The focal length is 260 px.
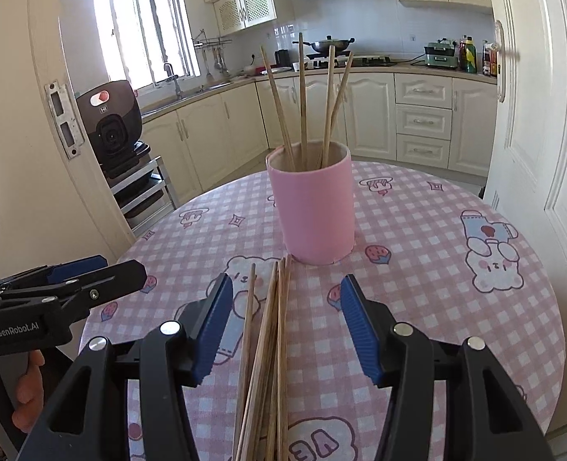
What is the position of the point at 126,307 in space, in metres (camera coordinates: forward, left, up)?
(0.261, 0.189, -0.095)

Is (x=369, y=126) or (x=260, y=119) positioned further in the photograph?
(x=260, y=119)

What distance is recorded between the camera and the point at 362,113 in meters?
1.68

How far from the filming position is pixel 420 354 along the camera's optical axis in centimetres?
6.3

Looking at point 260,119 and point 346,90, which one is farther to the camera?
point 260,119

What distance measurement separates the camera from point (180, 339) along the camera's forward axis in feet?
0.24

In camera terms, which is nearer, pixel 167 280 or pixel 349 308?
pixel 349 308

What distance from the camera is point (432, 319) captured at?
0.19 m

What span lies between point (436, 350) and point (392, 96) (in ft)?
5.99

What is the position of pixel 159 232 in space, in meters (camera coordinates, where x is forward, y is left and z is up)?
(0.380, 0.198, -0.005)

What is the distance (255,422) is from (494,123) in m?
1.86

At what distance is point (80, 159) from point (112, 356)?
423 mm

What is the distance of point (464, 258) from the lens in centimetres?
22.7

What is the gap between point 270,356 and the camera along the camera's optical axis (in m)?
0.19

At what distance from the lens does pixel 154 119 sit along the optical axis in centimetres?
137.5

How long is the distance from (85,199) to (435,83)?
1.81 meters

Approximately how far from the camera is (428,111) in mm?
1386
